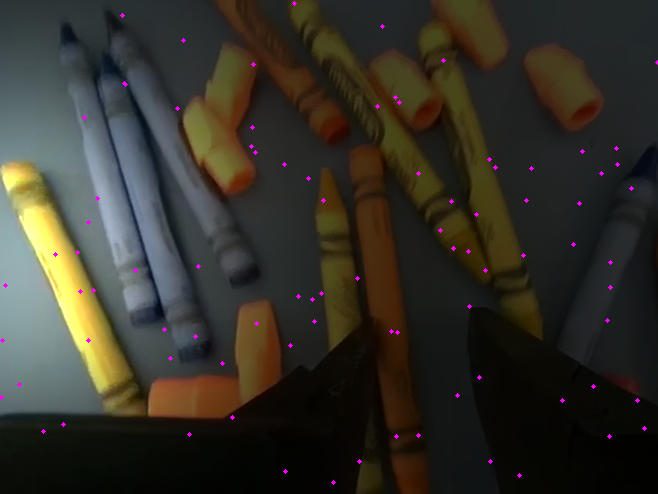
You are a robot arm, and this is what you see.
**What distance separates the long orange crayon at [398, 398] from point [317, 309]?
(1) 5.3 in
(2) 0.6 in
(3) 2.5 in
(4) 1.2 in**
4

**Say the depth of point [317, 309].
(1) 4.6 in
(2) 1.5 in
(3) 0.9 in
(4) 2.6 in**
1

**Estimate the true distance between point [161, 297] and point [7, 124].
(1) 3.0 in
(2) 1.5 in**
1

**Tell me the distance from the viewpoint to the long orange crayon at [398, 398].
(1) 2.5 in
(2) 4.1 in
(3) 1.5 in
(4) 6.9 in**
2

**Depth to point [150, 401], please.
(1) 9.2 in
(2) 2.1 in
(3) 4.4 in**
3

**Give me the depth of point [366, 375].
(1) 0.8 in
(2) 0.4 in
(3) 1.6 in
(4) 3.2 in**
4

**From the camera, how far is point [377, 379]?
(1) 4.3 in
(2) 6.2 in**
1

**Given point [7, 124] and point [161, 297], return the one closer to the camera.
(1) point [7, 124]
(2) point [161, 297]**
2

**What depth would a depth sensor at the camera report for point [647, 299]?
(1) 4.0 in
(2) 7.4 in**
1

